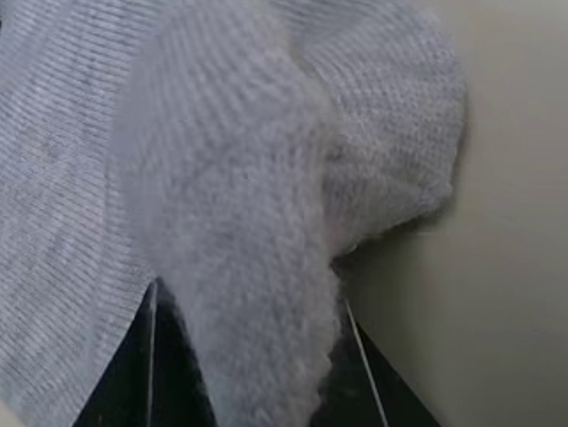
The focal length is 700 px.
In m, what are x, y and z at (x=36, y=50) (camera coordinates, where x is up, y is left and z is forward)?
(0.030, 0.046, 0.124)

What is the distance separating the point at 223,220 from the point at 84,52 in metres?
0.06

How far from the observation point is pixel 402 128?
0.281 feet

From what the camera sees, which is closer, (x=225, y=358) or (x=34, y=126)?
(x=225, y=358)

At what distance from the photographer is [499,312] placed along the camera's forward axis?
0.288 ft

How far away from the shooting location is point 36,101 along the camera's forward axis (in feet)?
0.40

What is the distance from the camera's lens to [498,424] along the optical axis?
0.09 meters

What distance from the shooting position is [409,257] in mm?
92

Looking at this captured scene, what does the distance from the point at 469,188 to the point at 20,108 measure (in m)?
0.08

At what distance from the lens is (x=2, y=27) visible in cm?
13.7

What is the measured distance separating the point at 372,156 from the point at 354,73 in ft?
0.04

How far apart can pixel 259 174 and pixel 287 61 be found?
0.63 inches

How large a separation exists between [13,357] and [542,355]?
0.264 ft

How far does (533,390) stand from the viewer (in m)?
0.09

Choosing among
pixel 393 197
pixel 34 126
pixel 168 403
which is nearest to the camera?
pixel 168 403

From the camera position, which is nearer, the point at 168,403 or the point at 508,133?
the point at 168,403

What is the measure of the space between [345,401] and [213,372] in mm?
12

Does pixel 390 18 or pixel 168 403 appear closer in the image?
pixel 168 403

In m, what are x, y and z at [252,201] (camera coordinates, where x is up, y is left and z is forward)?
(0.001, 0.003, 0.066)

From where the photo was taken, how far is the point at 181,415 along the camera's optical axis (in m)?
0.06

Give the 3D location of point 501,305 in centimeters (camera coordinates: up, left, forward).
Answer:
(-1.1, -2.6, 8.8)

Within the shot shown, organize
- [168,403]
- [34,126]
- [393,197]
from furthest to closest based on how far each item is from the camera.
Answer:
[34,126], [393,197], [168,403]

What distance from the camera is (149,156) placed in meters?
0.08
